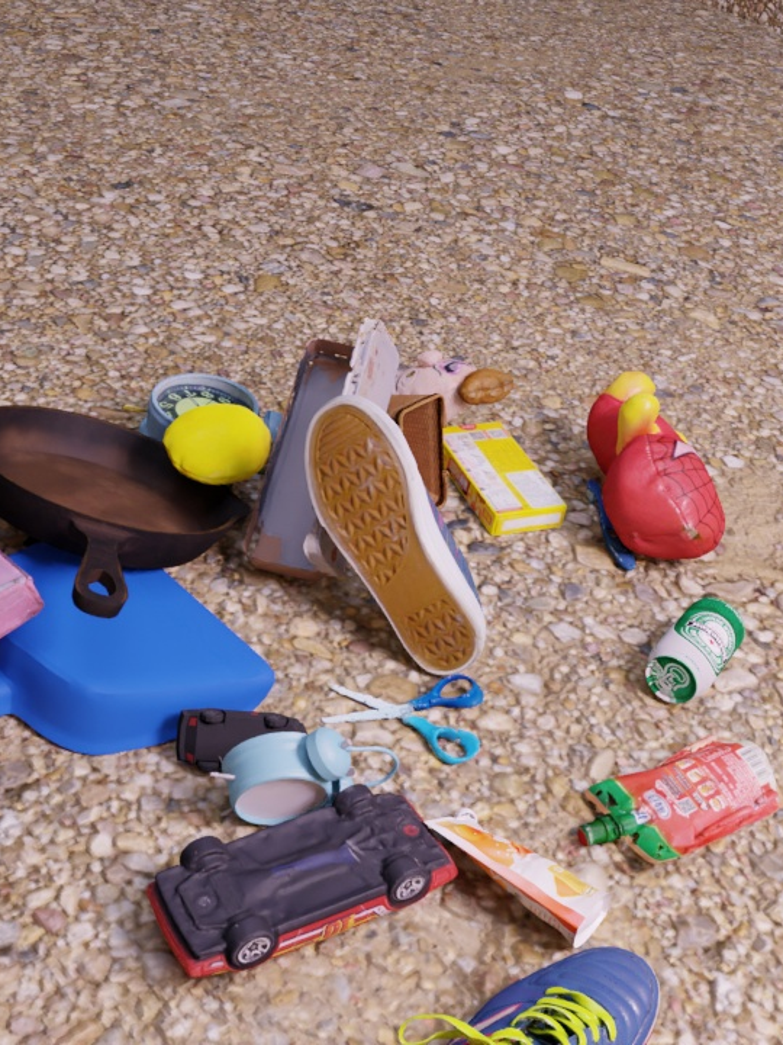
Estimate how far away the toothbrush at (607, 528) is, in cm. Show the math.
Edge pixels: (586, 481), (629, 570)
Actual size parallel to the image plane ≈ 9.2 cm
Apparent size = √((629 - 586)² + (570 - 481)²) = 99 px
Focal length ≈ 1330 px
Depth = focal length × actual size / apparent size = 1330 × 9.2 / 99 = 123.6 cm
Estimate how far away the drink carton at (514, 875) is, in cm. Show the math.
Edge pixels: (458, 811), (598, 927)
Actual size parallel to the image plane ≈ 11.9 cm
Apparent size = √((598 - 458)² + (927 - 811)²) = 182 px
Depth = focal length × actual size / apparent size = 1330 × 11.9 / 182 = 87.0 cm
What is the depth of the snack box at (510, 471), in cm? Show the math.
Edge pixels: (452, 425), (536, 530)
Actual size parallel to the image plane ≈ 12.9 cm
Apparent size = √((536 - 452)² + (530 - 425)²) = 134 px
Depth = focal length × actual size / apparent size = 1330 × 12.9 / 134 = 128.0 cm
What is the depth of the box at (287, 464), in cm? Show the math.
Edge pixels: (365, 321), (282, 575)
Actual size parallel to the image plane ≈ 22.7 cm
Apparent size = √((365 - 282)² + (575 - 321)²) = 267 px
Depth = focal length × actual size / apparent size = 1330 × 22.7 / 267 = 113.1 cm
